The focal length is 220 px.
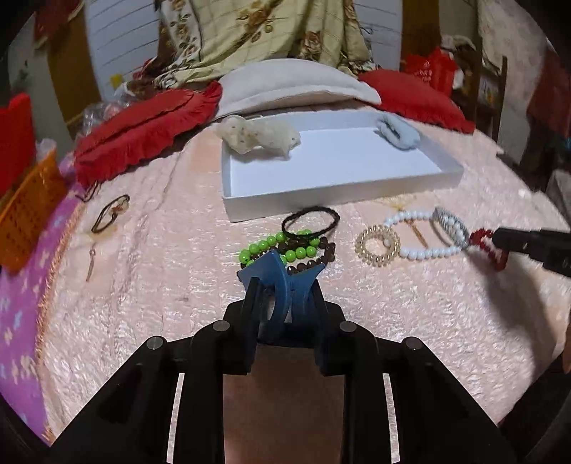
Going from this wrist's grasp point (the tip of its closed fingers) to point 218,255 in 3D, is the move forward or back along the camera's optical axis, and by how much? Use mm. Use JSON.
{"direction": "forward", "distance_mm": 68}

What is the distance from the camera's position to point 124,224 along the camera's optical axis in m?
0.237

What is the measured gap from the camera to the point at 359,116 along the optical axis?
1.186ft

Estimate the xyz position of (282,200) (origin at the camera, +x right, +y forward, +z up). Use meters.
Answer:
(-0.001, 0.215, 0.033)

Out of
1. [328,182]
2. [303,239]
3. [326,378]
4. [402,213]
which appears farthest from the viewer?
[328,182]

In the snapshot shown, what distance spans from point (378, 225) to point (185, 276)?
7.68 inches

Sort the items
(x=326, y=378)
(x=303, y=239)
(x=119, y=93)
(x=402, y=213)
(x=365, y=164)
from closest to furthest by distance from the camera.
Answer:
(x=326, y=378) < (x=303, y=239) < (x=402, y=213) < (x=365, y=164) < (x=119, y=93)

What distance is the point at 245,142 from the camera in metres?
0.276

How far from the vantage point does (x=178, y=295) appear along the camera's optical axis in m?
0.172

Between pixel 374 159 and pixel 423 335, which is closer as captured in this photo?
pixel 423 335

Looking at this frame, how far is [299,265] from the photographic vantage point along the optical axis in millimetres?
180

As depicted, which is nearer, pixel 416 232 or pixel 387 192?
pixel 416 232

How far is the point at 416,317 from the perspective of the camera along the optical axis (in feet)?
0.477

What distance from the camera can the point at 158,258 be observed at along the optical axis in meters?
0.197

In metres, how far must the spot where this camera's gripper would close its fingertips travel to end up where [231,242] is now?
0.096

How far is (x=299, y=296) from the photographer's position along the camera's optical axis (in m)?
0.104

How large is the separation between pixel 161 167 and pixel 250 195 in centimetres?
22.3

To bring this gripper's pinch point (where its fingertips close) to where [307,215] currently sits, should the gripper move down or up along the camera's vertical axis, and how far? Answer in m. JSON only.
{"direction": "up", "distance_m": 0.054}

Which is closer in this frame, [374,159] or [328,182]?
[328,182]

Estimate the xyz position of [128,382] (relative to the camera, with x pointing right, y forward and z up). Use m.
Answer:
(-0.049, 0.045, -0.047)

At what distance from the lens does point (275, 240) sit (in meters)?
0.199

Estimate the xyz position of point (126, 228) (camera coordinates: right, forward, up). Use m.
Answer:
(-0.201, 0.231, 0.007)

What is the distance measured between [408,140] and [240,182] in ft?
0.913

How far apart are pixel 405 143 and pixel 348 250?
244mm

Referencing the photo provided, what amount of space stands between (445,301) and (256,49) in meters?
1.000

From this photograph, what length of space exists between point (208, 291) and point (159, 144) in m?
0.298

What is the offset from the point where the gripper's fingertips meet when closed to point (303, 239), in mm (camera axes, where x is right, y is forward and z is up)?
(18, 59, 30)
